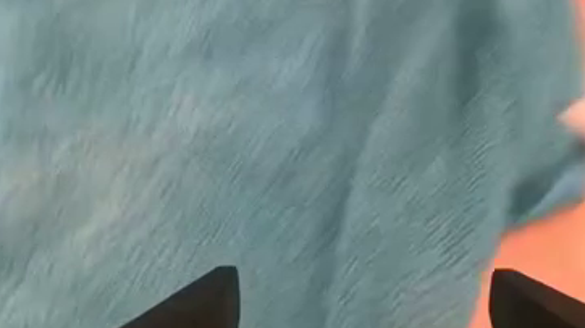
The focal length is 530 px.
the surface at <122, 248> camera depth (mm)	164
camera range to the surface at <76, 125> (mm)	176
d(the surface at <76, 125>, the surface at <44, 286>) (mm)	52
